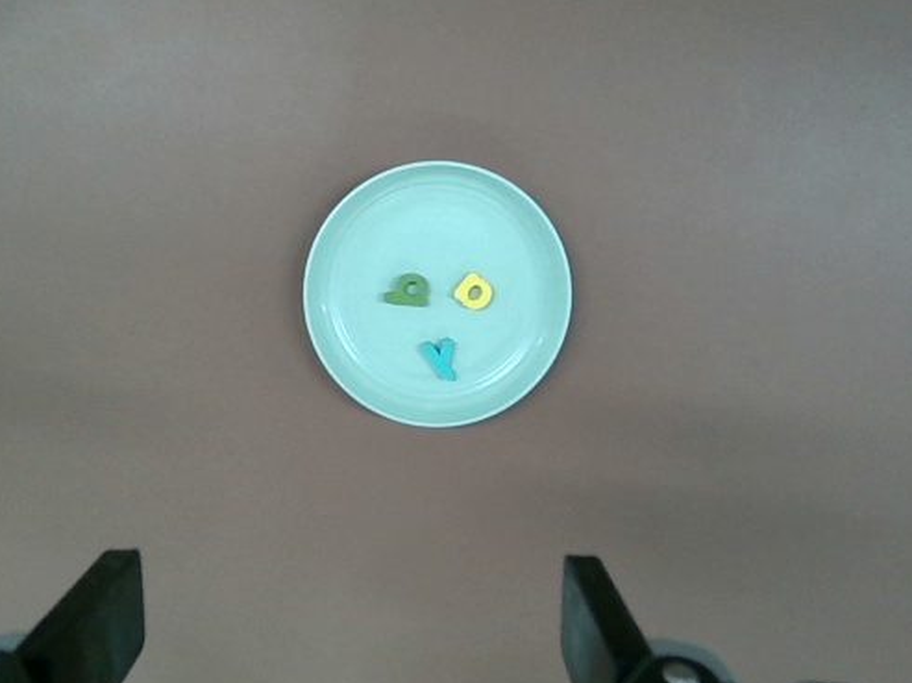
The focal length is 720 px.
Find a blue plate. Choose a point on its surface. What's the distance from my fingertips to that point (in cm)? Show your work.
Where the fingertips would meet: at (358, 571), depth ≈ 16.4 cm
Blue plate: at (452, 361), depth ≈ 55.7 cm
Forward = object depth - fingertip depth = 55.7 - 16.4 = 39.3 cm
Right of the fingertips ≈ 4.7 cm
Down from the fingertips ≈ -2.0 cm
Distance = √(forward² + right² + down²) = √(39.3² + 4.7² + (-2.0)²) = 39.6 cm
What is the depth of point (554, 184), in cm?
53.9
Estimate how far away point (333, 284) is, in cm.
54.5
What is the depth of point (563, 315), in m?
0.530
